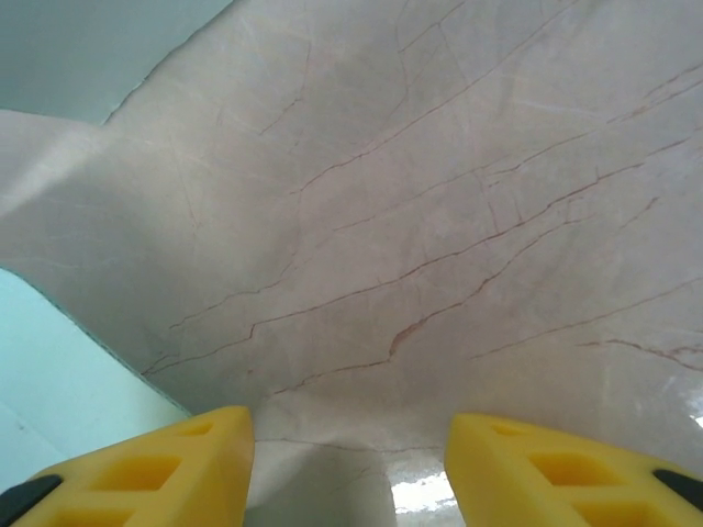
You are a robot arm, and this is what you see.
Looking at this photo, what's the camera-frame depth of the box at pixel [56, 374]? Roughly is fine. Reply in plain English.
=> The distance between the lens and the box at pixel [56, 374] is 5 inches.
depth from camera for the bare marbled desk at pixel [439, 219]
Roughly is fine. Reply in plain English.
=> The bare marbled desk at pixel [439, 219] is at a depth of 3 inches.
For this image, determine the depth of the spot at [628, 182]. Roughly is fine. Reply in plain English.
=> Seen from the camera, the spot at [628, 182] lies at a depth of 3 inches.
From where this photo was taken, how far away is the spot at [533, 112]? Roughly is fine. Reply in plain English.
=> By my estimate, the spot at [533, 112] is 3 inches from the camera.
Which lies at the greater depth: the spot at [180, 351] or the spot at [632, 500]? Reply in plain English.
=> Out of the spot at [180, 351] and the spot at [632, 500], the one further from the camera is the spot at [180, 351].
